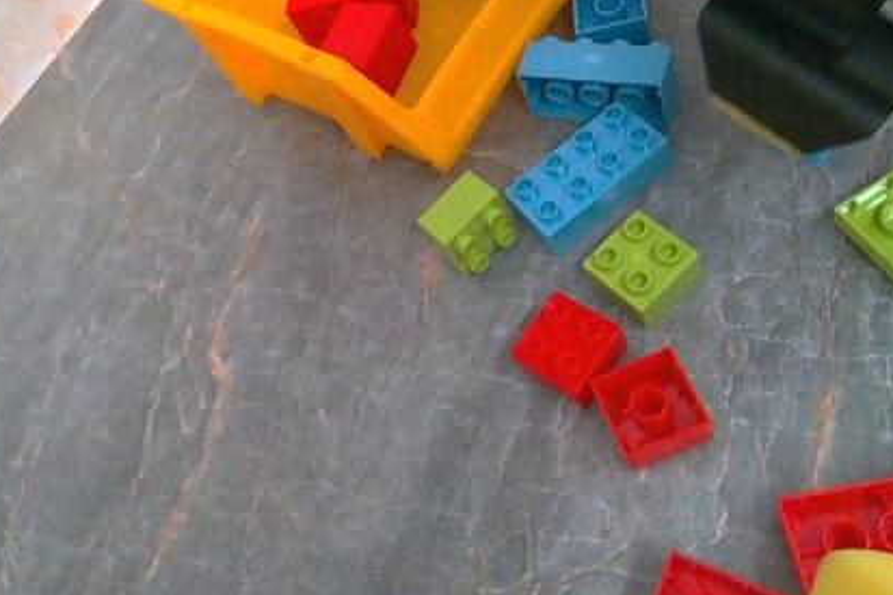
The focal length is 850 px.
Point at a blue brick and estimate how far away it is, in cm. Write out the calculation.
Location: (602, 163)
Edges: (532, 224), (654, 127)
Apparent size = √((654 - 532)² + (224 - 127)²) = 156 px
Physical size ≈ 6.3 cm
Depth = focal length · physical size / apparent size = 850 · 6.3 / 156 = 34.3 cm
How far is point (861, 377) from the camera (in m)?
0.30
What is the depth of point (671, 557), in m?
0.28
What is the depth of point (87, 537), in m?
0.40
